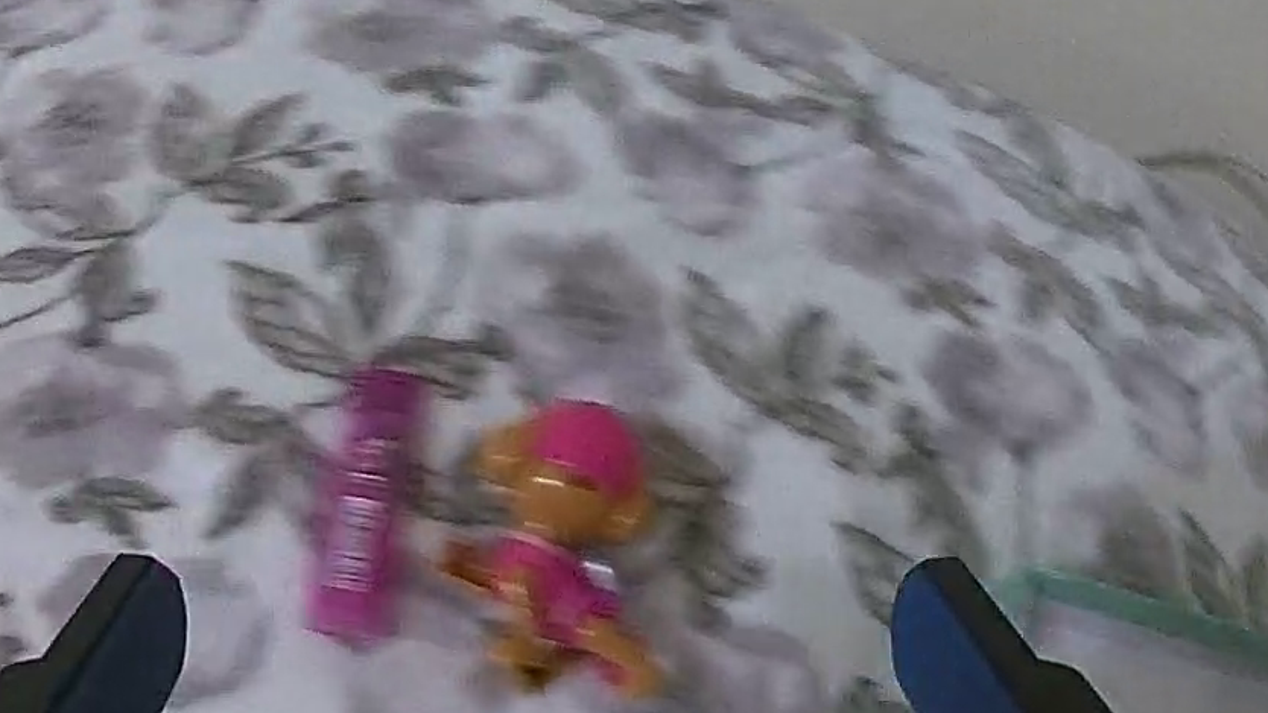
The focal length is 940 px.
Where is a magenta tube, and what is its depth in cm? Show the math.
Position in the image: (367, 507)
Edges: (315, 497), (405, 510)
Apparent span = sqrt((405 - 315)**2 + (510 - 497)**2) = 91 px
Actual span ~ 2.6 cm
Distance = focal length * actual span / apparent span = 940 * 2.6 / 91 = 26.9 cm
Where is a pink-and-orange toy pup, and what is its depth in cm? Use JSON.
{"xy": [561, 537], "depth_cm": 24.0}
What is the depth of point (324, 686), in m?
0.234
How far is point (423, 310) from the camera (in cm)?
29.9
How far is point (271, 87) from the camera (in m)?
0.345
